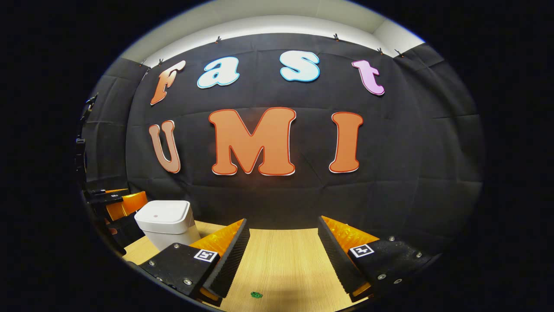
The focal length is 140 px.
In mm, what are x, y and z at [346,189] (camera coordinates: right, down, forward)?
(330, 156, 600)

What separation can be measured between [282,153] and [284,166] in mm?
60

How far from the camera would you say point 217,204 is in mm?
638

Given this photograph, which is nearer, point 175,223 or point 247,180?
point 175,223

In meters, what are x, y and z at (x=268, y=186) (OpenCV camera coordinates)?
(-0.037, 0.130, 0.603)

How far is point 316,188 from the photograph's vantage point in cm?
60.0

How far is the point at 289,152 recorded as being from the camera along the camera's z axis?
571 mm

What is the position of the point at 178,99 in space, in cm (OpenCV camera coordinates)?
(-50.0, -35.2, 51.9)

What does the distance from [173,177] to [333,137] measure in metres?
0.805

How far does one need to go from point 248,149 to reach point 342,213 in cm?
58.6

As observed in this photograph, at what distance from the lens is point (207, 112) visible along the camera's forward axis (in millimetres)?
553

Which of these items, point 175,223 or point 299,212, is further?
point 299,212

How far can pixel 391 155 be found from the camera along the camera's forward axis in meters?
0.566

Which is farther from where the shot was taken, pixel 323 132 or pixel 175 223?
pixel 323 132

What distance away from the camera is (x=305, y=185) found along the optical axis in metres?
0.597

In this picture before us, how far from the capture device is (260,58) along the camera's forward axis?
49.6 cm

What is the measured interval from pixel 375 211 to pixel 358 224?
0.132 m

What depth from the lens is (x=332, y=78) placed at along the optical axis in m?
0.508

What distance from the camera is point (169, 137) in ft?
1.749

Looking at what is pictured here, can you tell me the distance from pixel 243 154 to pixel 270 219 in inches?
15.03

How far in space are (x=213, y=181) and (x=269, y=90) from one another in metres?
0.529
